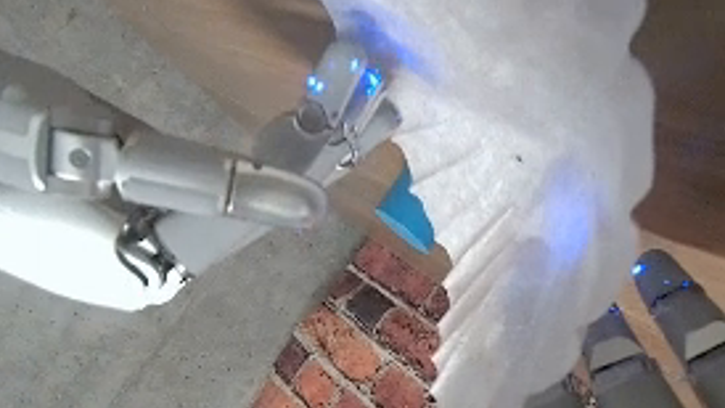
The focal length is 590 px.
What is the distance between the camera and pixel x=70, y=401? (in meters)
0.889 meters

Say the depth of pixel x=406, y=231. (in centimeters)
34.9 centimeters

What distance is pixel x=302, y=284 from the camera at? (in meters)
1.051 meters

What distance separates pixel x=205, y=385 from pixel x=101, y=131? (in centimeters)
87.8 centimeters

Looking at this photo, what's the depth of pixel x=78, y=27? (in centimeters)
78.3 centimeters

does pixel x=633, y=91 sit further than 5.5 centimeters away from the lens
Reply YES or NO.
YES

